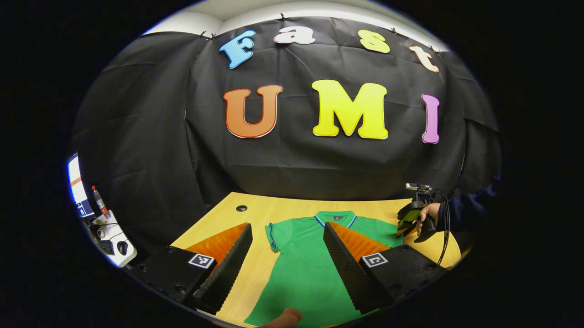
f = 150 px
What is the true 3D distance from the spot at x=237, y=220 to the spot at x=218, y=109? (Unit: mm)
About 622 mm

How far does the spot at x=248, y=119 lie from the point of view of this shot? (Unit: mm)
About 641 mm

The spot at x=218, y=109 nearer to the lens than the spot at x=237, y=220?
Nope

the depth at the spot at x=319, y=76? (Unit: mm)
About 531 mm

Tell me which of the spot at x=253, y=173 and the spot at x=297, y=212 sits nearer to the lens.
The spot at x=297, y=212

How far into the scene is the spot at x=246, y=69, counting from the camera? (Unit: mm)
About 587 mm

Let me check the distance from the spot at x=297, y=212 to the spot at x=246, y=69. (Unit: mm)
About 856 mm

